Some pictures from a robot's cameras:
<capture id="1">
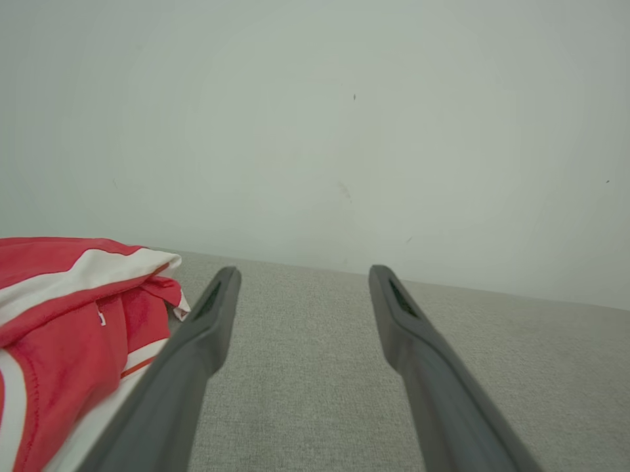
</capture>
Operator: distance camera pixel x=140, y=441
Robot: 5.5 cm
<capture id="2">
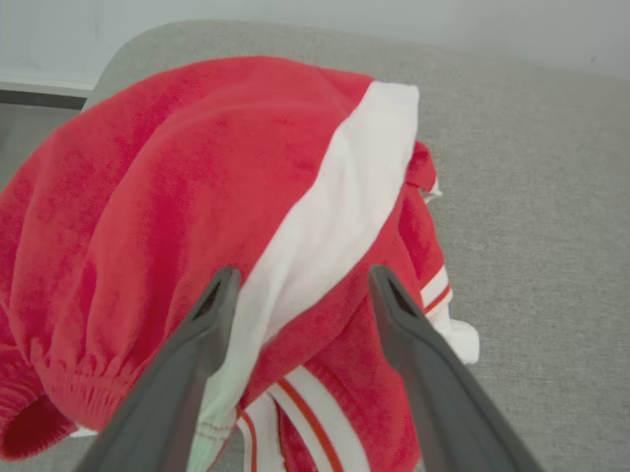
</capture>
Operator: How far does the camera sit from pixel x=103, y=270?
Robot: 9.8 cm
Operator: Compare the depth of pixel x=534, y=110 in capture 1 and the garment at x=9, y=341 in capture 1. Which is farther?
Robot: pixel x=534, y=110 in capture 1
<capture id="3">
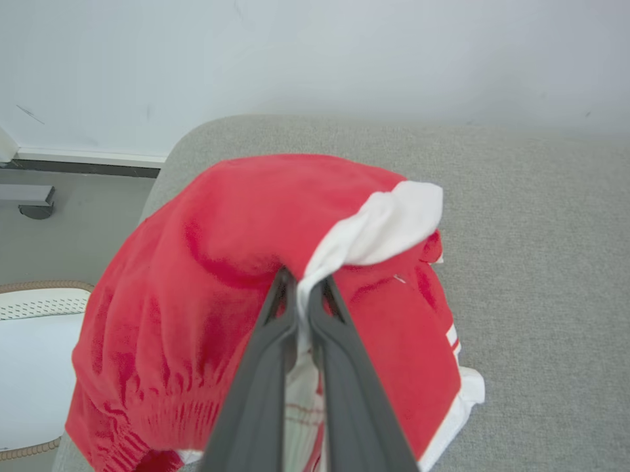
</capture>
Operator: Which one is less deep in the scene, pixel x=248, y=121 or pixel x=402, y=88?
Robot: pixel x=248, y=121
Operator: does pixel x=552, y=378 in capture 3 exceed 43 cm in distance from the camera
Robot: no
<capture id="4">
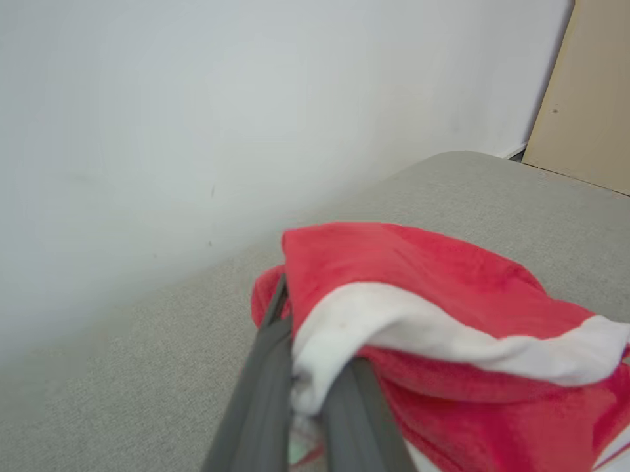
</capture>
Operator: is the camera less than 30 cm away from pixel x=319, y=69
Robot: no
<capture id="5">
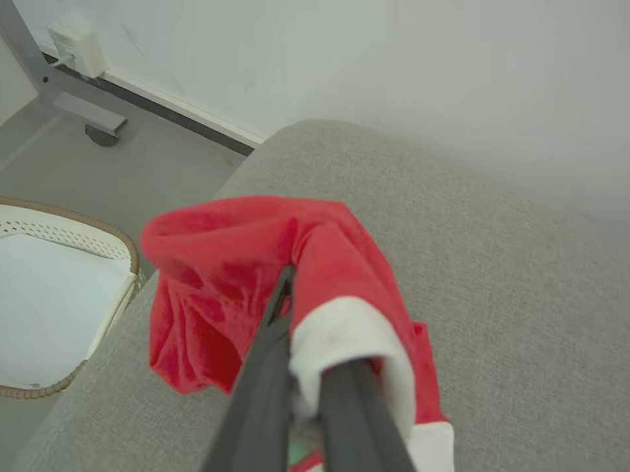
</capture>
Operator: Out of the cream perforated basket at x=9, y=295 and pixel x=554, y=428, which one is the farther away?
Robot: the cream perforated basket at x=9, y=295
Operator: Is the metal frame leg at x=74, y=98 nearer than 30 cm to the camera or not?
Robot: no
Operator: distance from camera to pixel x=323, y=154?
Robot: 27.4 cm
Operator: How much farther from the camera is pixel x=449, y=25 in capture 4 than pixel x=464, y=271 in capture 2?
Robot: 46.9 cm
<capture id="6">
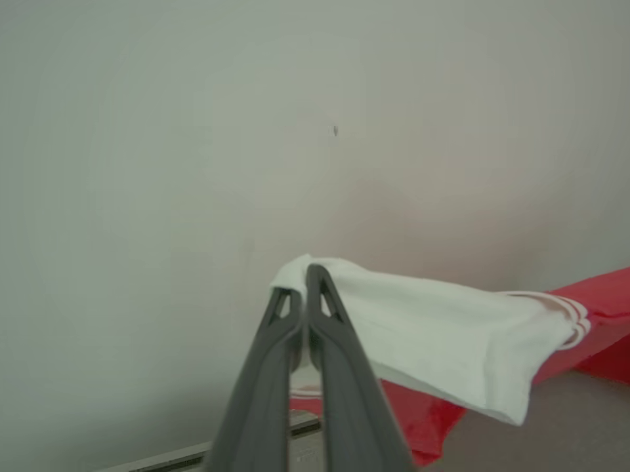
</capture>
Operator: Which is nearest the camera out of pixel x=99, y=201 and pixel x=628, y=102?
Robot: pixel x=99, y=201
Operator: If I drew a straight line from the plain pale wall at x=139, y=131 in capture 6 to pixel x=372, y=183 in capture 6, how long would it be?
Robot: 17.8 cm
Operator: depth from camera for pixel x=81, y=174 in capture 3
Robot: 65.3 cm
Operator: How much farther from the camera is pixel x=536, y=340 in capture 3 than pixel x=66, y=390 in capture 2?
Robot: 12.9 cm
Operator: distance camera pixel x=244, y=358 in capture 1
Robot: 26.1 cm
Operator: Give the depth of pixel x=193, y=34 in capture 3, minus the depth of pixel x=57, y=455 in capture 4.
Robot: 23.8 cm
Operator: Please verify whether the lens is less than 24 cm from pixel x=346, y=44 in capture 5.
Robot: no
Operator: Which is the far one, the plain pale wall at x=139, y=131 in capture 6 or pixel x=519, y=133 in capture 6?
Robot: pixel x=519, y=133 in capture 6
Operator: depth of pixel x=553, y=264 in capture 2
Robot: 19.4 cm
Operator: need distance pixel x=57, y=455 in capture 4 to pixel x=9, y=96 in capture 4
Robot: 34.2 cm
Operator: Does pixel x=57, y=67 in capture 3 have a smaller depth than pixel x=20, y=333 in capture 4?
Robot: no
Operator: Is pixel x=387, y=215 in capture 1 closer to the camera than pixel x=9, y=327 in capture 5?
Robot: no
